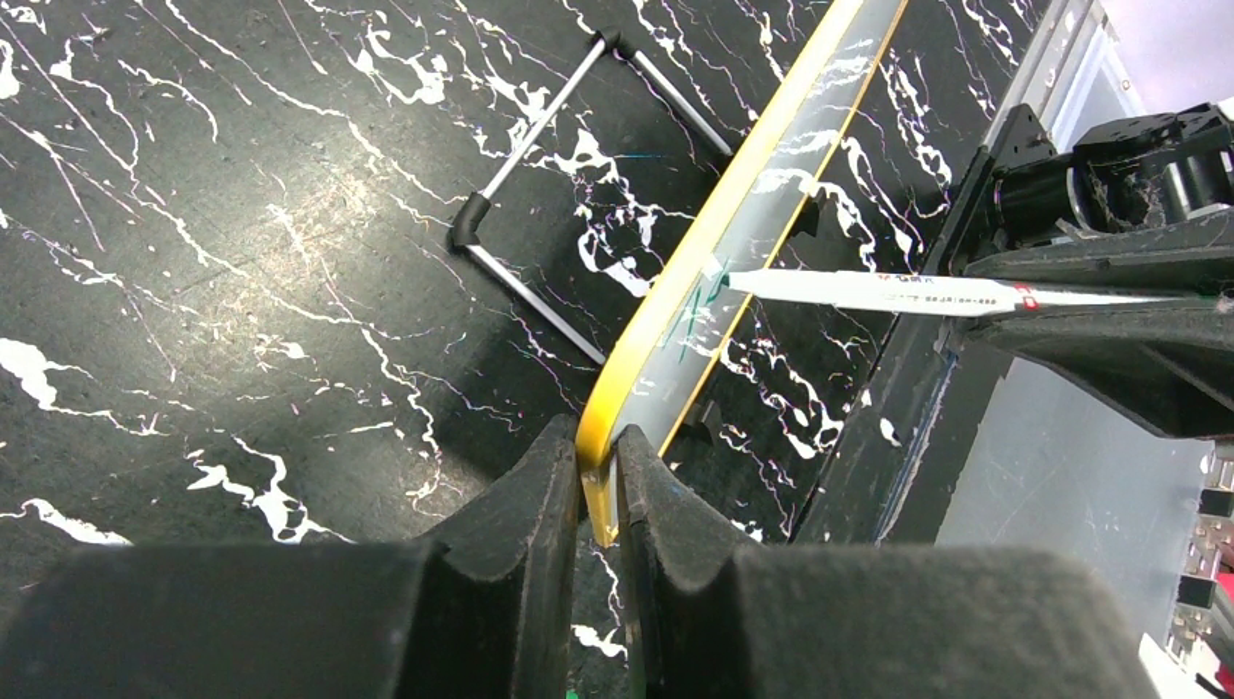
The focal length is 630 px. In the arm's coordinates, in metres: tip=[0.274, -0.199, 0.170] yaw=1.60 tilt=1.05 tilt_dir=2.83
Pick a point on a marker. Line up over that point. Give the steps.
Marker: at (953, 297)
Where the gripper would land: (429, 419)
Error right in the picture ~ 0.089 m
Error up in the picture ~ 0.034 m
Picture right, in the arm's axes = (cos(yaw), sin(yaw)) = (cos(1.60), sin(1.60)) = (-0.029, 1.000)
Picture up, in the arm's axes = (-sin(yaw), cos(yaw)) = (-1.000, -0.029)
Move = error right * picture right + error up * picture up = 0.089 * (-0.029, 1.000) + 0.034 * (-1.000, -0.029) = (-0.037, 0.088) m
Goal = tip + move = (0.274, -0.199) + (-0.037, 0.088) = (0.237, -0.111) m
Length of the move = sqrt((-0.037)**2 + 0.088**2) = 0.095 m
Lined up to begin with (within 0.02 m)? 0.095 >= 0.02, so no
